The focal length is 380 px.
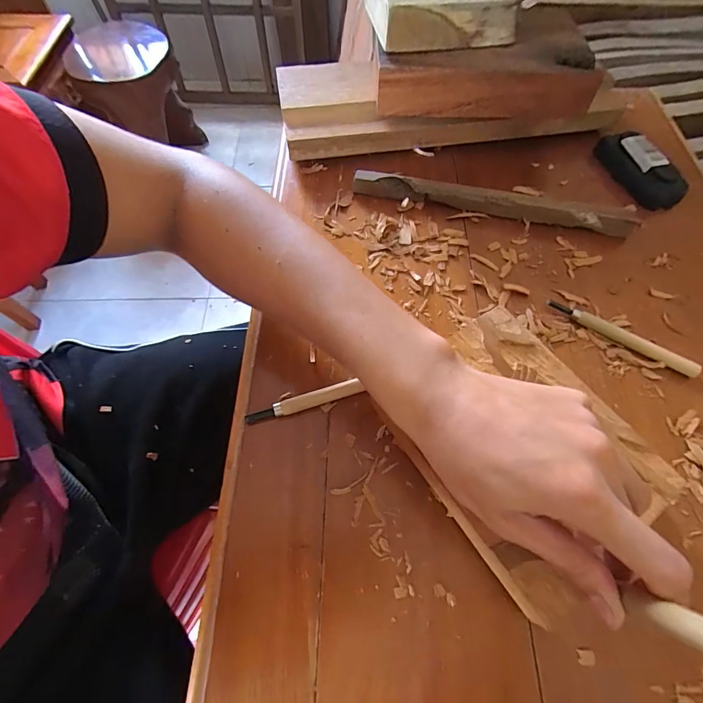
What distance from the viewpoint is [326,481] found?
28.7 cm

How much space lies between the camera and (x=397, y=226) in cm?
39.5

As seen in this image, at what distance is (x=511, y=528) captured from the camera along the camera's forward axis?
19.5 cm

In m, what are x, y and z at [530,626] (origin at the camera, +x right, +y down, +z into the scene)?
(0.113, 0.172, 0.245)

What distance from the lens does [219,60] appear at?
189.4 cm

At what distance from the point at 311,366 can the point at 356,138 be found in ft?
0.881

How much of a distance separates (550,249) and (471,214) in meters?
0.087

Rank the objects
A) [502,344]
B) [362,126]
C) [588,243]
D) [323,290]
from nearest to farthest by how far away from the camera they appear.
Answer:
[323,290] → [502,344] → [588,243] → [362,126]

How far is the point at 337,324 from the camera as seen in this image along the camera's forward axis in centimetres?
22.9

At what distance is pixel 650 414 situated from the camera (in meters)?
0.305

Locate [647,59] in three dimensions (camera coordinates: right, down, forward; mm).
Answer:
(615, -608, 763)

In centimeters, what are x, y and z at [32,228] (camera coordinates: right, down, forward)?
(-17.0, -6.6, 20.9)

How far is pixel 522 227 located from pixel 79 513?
0.505 m

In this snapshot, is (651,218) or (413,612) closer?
(413,612)

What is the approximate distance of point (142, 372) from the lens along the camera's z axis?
43.0 centimetres

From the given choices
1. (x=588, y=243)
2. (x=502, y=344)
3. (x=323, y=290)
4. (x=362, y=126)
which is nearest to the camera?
(x=323, y=290)

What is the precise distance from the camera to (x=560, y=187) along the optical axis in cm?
42.3

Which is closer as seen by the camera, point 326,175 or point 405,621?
point 405,621

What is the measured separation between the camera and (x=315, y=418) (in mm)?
309

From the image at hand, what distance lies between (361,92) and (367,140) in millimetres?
55

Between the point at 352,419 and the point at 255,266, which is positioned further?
the point at 352,419

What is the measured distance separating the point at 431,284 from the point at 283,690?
315mm

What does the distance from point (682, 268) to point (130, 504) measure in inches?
23.61
